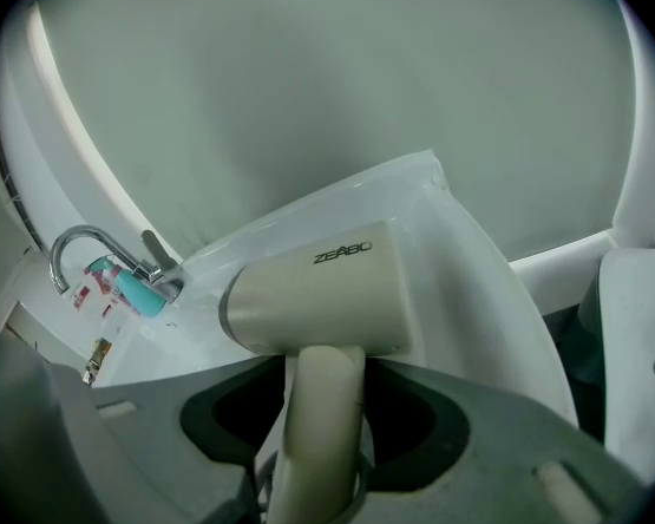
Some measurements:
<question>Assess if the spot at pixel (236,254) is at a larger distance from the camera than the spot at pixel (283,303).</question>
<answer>yes</answer>
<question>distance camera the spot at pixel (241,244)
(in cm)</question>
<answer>26.9 cm</answer>
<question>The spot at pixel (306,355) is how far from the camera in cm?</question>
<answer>7.9 cm</answer>
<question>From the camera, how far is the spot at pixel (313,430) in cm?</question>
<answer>6.1 cm</answer>
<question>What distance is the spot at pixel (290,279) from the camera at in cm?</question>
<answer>8.2 cm</answer>
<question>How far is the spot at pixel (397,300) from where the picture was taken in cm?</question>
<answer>6.7 cm</answer>
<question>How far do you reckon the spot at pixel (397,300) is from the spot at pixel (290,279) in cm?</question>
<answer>4.8 cm</answer>
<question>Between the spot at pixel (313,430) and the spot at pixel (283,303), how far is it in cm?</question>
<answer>6.1 cm</answer>
